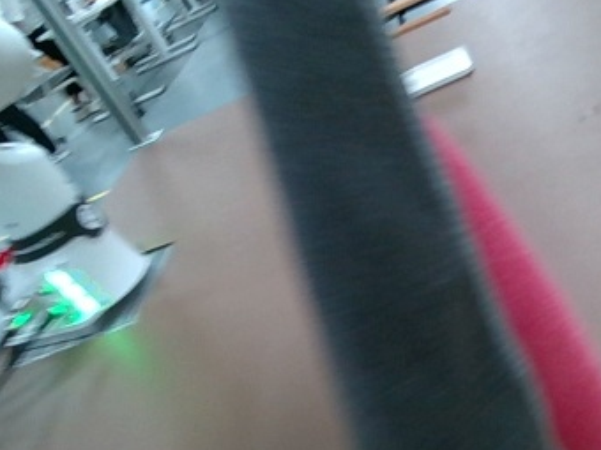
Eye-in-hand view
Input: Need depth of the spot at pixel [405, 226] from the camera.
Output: about 7.6 inches
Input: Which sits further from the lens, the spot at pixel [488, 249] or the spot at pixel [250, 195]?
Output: the spot at pixel [250, 195]
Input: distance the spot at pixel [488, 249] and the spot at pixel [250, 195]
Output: about 34.8 inches
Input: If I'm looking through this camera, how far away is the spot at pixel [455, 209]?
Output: about 7.7 inches
